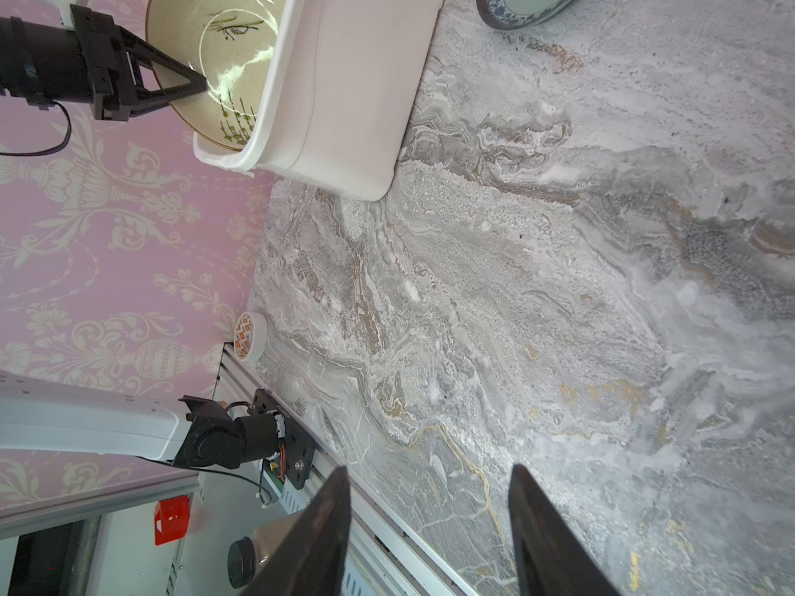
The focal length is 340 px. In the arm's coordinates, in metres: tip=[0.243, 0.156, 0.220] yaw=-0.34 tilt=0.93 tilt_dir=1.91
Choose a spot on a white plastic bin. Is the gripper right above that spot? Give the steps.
White plastic bin: pixel (352, 46)
Where the gripper would land: (605, 416)
Gap right in the picture ≈ -0.181 m
Gap up in the picture ≈ 0.338 m
Picture right, in the arm's axes = (cos(yaw), sin(yaw)) = (cos(-0.34), sin(-0.34)) = (0.943, -0.333)
Picture up, in the arm's axes = (-sin(yaw), cos(yaw)) = (0.333, 0.943)
Move = gap right × picture right + gap up × picture up = -0.181 × (0.943, -0.333) + 0.338 × (0.333, 0.943) = (-0.058, 0.379) m
Target = tip + move = (0.243, 0.156) + (-0.058, 0.379) = (0.185, 0.535) m
Length of the move = √((-0.058)² + 0.379²) = 0.383 m
Lined up (within 0.02 m)? 0.383 ≥ 0.02, so no
